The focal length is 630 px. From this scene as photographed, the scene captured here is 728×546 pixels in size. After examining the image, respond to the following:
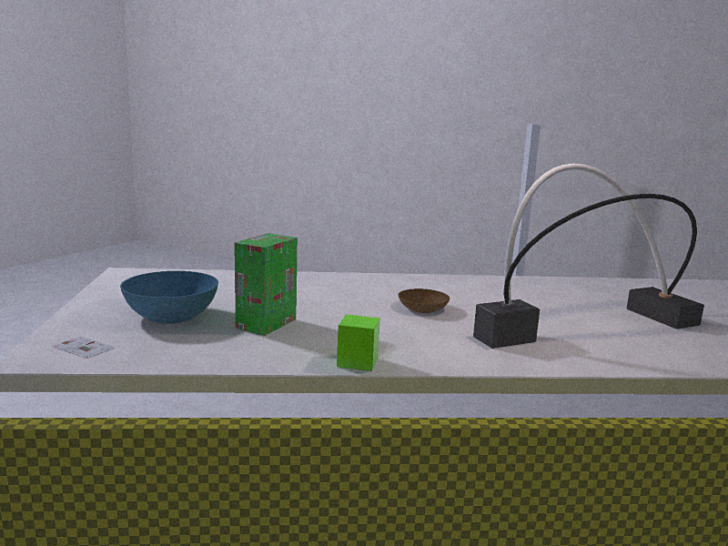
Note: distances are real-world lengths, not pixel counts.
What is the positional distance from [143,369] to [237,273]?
23.9cm

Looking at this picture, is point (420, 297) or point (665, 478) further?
point (420, 297)

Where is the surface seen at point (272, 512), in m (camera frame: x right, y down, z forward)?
(-0.087, 0.227, 0.598)

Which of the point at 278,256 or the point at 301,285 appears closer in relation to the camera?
the point at 278,256

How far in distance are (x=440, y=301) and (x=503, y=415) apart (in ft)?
4.436

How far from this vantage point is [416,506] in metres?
0.609

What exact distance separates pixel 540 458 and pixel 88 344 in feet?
2.500

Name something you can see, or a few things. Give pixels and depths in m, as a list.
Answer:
- box (265, 283): 1.088 m
- bowl (423, 298): 1.327 m
- card (83, 347): 1.029 m
- block (358, 342): 0.980 m

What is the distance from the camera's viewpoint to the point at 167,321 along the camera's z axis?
1.134 m

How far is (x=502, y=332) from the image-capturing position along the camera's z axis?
1.100 m

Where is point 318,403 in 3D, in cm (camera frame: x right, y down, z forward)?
(-18.4, 52.2, 252.6)

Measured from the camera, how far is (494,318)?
1.085 metres

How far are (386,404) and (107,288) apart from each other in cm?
145.2

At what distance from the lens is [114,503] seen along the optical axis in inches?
22.92

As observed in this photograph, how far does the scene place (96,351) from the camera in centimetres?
101.4

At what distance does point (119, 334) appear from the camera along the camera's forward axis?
109.1 centimetres

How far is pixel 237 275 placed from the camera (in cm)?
111.0

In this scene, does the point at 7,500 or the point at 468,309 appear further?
the point at 468,309
